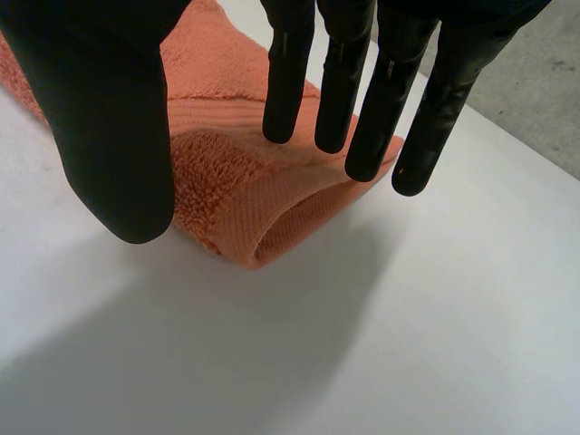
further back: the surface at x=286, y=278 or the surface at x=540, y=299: surface at x=540, y=299
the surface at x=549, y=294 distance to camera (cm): 32
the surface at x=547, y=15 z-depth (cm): 48
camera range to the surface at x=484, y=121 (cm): 52
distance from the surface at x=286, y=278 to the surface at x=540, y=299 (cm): 24
